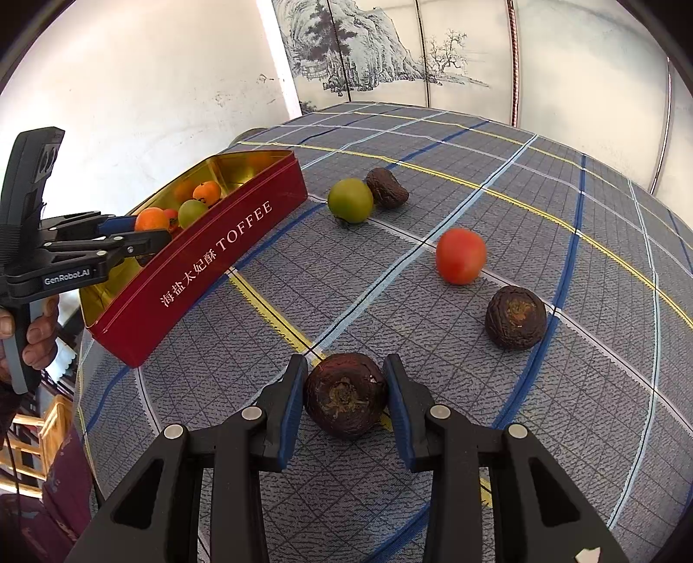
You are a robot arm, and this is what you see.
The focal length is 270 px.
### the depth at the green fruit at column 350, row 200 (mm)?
189 mm

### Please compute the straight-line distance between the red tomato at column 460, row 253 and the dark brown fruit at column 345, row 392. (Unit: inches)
3.9 in

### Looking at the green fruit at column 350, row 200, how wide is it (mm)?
35 mm

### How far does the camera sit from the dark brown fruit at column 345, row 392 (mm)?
99 mm

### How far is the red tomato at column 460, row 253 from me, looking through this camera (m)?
0.140 m

